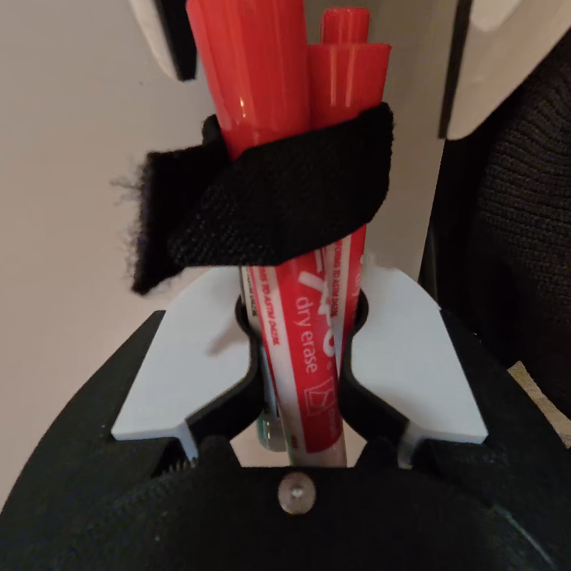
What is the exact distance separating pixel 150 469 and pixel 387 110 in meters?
0.081

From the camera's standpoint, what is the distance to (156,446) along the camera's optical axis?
63 mm

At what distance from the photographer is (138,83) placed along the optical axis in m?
0.138

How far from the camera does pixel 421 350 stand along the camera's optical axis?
0.080m

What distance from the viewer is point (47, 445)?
6.4 cm

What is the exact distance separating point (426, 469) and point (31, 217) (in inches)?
7.49

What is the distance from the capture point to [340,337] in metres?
0.087

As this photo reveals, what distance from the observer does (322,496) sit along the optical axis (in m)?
0.051

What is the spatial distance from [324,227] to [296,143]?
15mm

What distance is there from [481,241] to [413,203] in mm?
62

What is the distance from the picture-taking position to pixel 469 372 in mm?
73

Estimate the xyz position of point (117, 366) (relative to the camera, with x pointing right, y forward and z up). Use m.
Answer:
(-0.040, 0.079, -0.019)

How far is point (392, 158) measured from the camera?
161mm

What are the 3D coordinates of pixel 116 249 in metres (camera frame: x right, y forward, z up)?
(-0.086, 0.170, 0.019)

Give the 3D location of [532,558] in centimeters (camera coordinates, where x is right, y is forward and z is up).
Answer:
(3.4, 4.3, -3.7)

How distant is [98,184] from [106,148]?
0.057ft

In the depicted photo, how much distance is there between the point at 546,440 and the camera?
59 mm

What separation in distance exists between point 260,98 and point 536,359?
0.901ft
